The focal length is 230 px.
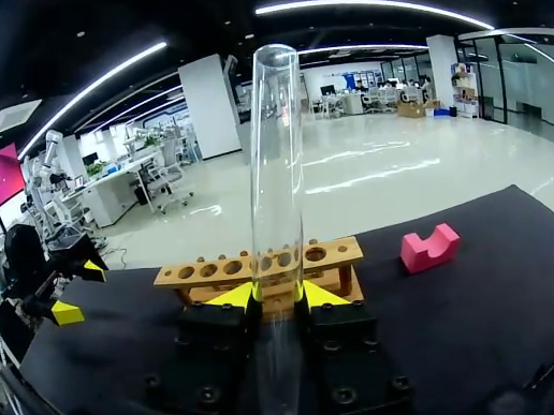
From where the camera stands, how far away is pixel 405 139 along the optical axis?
3382 millimetres

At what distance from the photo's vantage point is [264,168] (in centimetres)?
9.2

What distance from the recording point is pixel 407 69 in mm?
5072

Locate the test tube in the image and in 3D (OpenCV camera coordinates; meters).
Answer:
[278, 221], at (0.001, 0.006, 0.091)

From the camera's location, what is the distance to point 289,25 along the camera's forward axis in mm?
3473

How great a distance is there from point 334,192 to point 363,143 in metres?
1.793

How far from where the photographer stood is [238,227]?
2.135 metres

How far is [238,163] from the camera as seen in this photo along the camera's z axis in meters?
4.255

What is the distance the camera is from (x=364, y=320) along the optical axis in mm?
69

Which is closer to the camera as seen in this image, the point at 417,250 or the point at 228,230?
the point at 417,250

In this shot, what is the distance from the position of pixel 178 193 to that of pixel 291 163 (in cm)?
347.4

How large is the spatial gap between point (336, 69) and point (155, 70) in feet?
15.778

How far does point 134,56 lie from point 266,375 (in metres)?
4.438

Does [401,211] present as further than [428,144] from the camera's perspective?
No

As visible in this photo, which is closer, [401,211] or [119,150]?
[401,211]

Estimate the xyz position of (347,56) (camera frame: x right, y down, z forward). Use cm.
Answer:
(200.7, -438.4, 527.8)

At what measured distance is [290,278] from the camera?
91mm

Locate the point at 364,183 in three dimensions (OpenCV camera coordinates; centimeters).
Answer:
(97.6, -26.2, 239.9)
